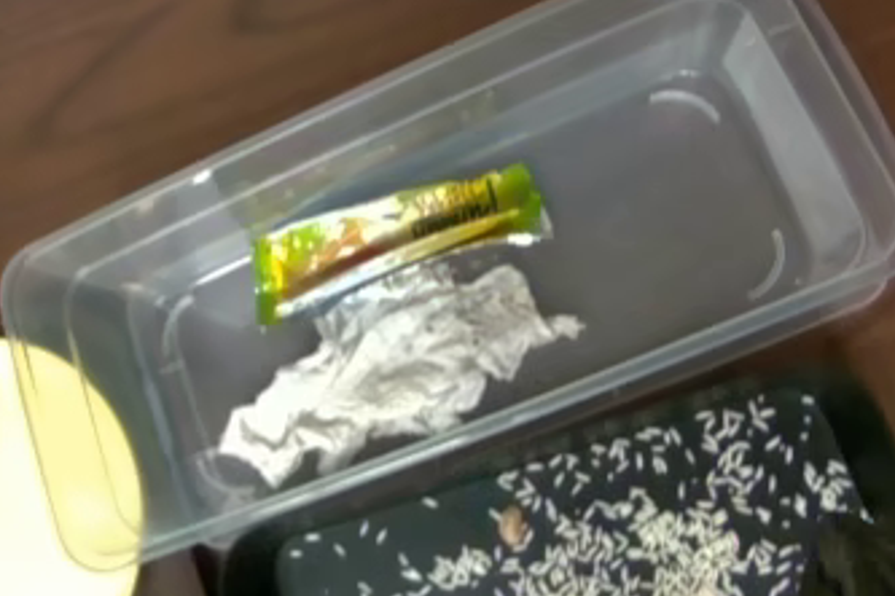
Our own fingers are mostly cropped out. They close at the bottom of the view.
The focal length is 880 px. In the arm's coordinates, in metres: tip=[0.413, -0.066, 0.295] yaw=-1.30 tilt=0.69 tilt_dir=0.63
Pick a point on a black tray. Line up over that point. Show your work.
Black tray: at (837, 417)
Going straight down, the gripper lands at: (554, 489)
Offset right in the image ≈ 0.113 m
Offset up in the image ≈ 0.031 m
Image right, in the arm's axes = (cos(yaw), sin(yaw)) = (cos(-1.30), sin(-1.30)) = (0.267, -0.964)
Image up, in the arm's axes = (-sin(yaw), cos(yaw)) = (0.964, 0.267)
Move = offset right × image right + offset up × image up = 0.113 × (0.267, -0.964) + 0.031 × (0.964, 0.267) = (0.060, -0.101) m
New position = tip + move = (0.413, -0.066) + (0.060, -0.101) = (0.473, -0.167) m
Distance to move = √(0.060² + (-0.101)²) = 0.117 m
Lined up before the move (within 0.02 m)? 0.117 ≥ 0.02, so no
